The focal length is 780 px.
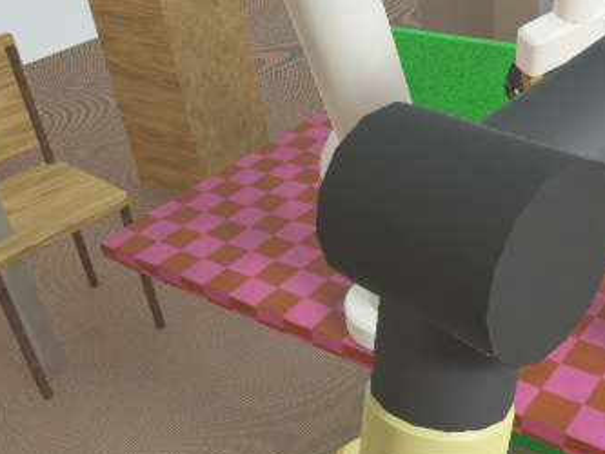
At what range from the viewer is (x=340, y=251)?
0.942 ft

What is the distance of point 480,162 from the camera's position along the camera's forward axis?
250 millimetres

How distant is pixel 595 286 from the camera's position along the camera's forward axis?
279mm

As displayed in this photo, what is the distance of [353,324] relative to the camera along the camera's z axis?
2.980 ft

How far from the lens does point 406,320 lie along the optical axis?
276 mm
